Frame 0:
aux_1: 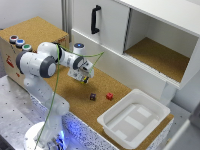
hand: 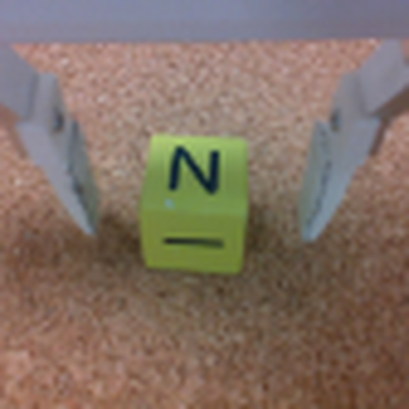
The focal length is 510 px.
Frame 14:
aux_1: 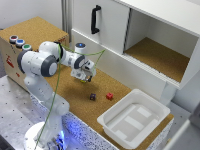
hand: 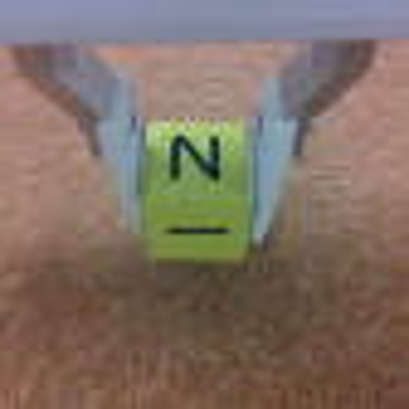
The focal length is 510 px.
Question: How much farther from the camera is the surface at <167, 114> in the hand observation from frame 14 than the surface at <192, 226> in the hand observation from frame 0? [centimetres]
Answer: 9.2 centimeters.

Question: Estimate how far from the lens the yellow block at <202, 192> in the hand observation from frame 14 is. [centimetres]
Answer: 16.7 centimeters.

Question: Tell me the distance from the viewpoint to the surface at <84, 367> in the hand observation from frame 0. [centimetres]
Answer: 16.5 centimeters.

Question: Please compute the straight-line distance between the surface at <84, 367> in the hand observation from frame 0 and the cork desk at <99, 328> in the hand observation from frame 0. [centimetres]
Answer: 1.4 centimeters.

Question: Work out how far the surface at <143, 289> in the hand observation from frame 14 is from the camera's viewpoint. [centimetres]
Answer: 19.7 centimeters.

